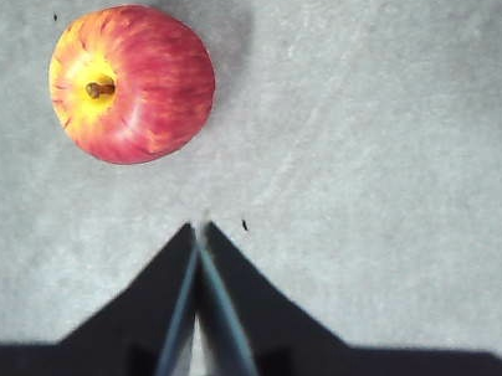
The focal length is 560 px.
fingertip line-up move for the apple at (132, 85) (inches): left: 1.1, up: 0.2
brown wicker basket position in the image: not found
